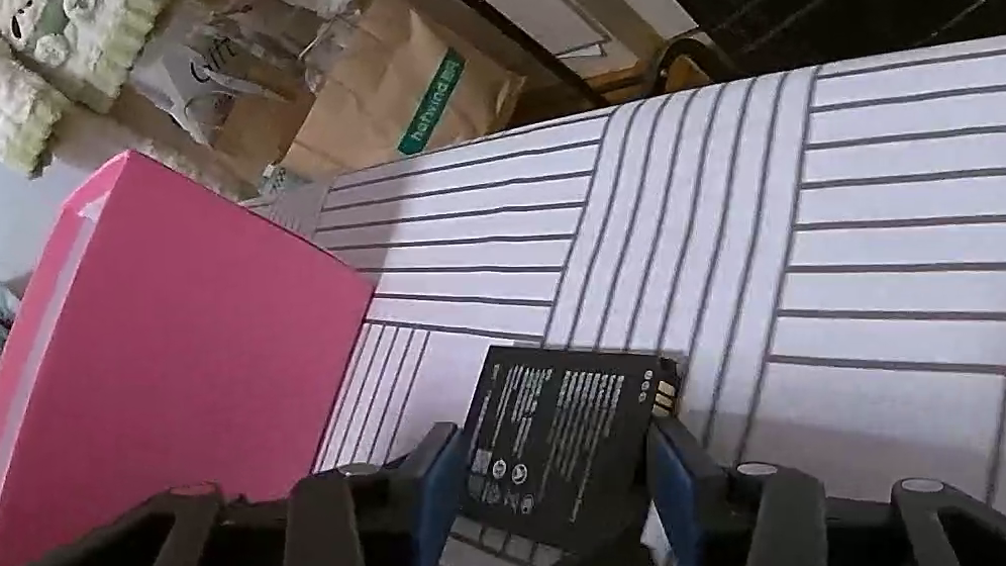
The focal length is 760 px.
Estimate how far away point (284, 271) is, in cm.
26.3
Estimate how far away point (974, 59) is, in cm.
14.7
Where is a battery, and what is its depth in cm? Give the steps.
Position in the image: (557, 421)
Edges: (532, 538), (589, 351)
Apparent size = sqrt((589 - 532)^2 + (538 - 351)^2) = 195 px
Real size: about 4.8 cm
Distance from the camera = focal length * real size / apparent size = 760 * 4.8 / 195 = 18.7 cm
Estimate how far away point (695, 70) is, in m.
1.11
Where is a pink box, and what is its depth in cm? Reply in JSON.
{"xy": [181, 345], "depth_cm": 23.4}
